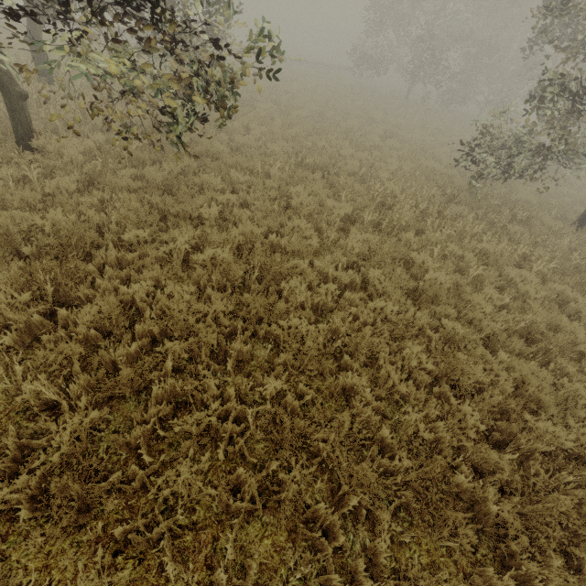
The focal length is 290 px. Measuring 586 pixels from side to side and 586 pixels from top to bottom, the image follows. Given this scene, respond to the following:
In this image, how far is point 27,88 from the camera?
909 cm

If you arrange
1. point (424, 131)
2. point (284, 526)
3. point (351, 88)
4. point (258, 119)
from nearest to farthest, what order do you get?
point (284, 526) → point (258, 119) → point (424, 131) → point (351, 88)

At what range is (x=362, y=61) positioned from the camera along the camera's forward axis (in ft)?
90.3

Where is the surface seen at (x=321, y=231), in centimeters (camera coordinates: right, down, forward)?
(71, -152, 722)

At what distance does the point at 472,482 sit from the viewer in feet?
11.4

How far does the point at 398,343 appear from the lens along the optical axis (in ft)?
15.9

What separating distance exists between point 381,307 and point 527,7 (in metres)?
34.7

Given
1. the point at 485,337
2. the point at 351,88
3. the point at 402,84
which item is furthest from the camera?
the point at 402,84

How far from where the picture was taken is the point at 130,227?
5324 mm

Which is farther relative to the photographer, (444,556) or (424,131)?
(424,131)

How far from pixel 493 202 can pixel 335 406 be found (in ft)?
35.6

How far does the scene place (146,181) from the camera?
24.6 ft

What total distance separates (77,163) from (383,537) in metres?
8.66

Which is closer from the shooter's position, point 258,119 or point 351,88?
point 258,119

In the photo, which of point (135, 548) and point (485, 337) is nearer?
point (135, 548)

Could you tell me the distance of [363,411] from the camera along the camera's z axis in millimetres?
3400

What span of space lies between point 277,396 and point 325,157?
356 inches

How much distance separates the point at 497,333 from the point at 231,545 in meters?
5.42

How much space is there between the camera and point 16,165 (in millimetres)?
6141

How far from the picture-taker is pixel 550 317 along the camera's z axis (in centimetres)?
569

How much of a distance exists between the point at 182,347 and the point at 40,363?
1.71 meters

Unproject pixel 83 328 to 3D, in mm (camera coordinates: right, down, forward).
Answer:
(-2644, 446, 3703)
